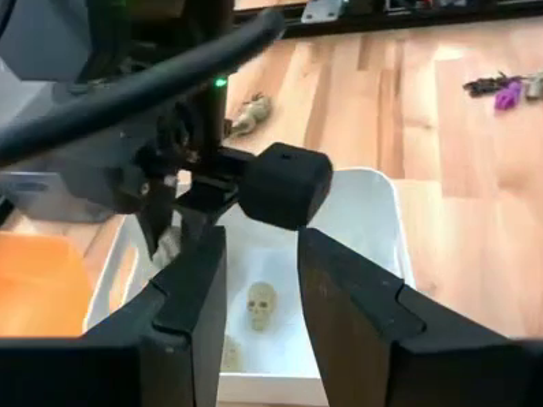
Determine whether the white tray near (357, 217) is within 30 centimeters of the end-effector fingertips. True or false?

true

